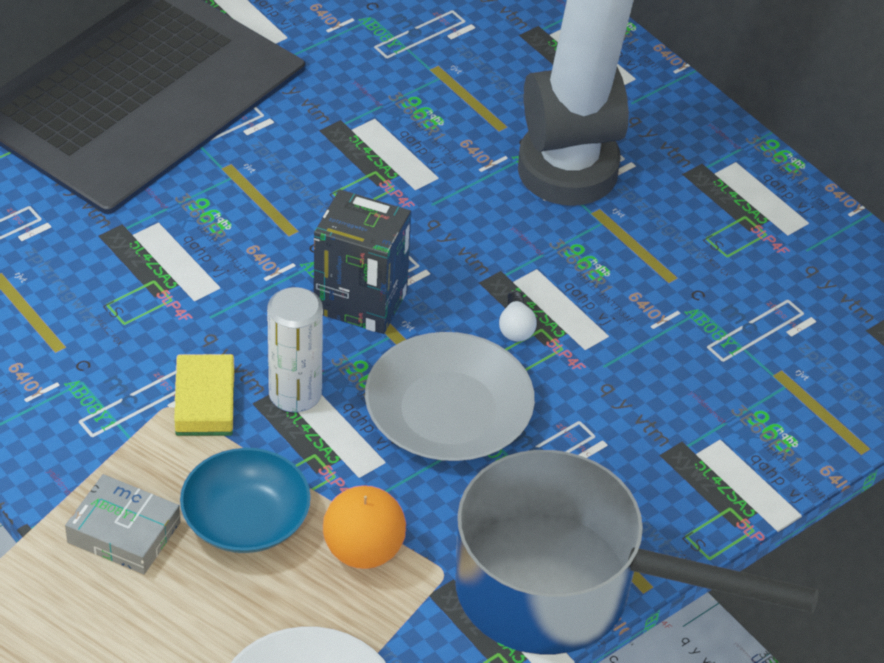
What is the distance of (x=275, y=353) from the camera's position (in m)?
2.21

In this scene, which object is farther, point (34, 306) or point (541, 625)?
point (34, 306)

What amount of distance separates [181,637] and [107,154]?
645 mm

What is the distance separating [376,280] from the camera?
7.533 ft

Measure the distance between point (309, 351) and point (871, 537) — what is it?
2.973ft

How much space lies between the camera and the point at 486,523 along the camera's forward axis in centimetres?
217.6

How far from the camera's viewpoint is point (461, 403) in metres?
2.29

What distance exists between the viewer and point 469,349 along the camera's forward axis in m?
2.32

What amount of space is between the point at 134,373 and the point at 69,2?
1.750 ft

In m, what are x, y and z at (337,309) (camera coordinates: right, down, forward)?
(-0.108, -0.023, 2.349)

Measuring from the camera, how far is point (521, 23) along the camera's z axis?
2702mm

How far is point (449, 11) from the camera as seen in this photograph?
2710mm

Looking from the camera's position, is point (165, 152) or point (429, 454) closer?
point (429, 454)

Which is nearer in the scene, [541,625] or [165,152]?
[541,625]

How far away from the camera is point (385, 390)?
7.488ft

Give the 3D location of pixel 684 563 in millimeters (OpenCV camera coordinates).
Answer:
(219, 210, 2040)

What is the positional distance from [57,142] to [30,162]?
3.9 centimetres
